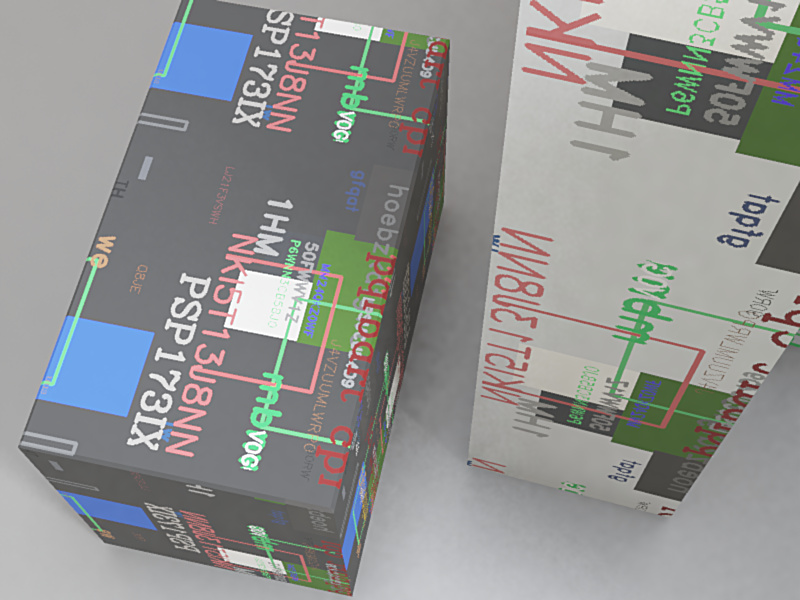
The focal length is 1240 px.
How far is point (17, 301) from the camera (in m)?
0.35
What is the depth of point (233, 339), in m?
0.26
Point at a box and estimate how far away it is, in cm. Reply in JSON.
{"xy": [252, 296], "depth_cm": 25.9}
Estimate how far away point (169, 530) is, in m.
0.28
